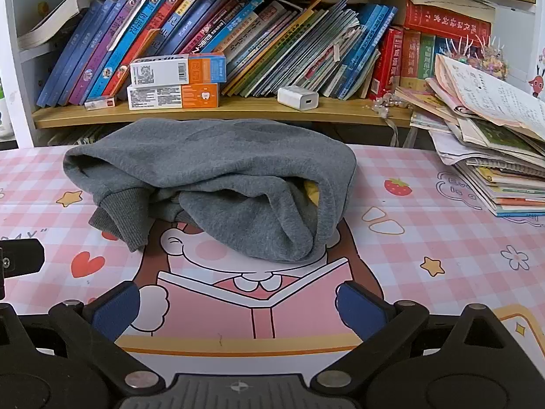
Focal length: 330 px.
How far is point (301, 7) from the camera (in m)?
0.443
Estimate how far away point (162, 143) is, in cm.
35.1
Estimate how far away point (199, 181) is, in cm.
27.8
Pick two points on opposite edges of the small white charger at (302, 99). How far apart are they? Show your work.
Actual size ≈ 6.8 cm
Edges: (277, 91), (318, 104)
Apparent size = √((318 − 277)² + (104 − 91)²) = 43 px
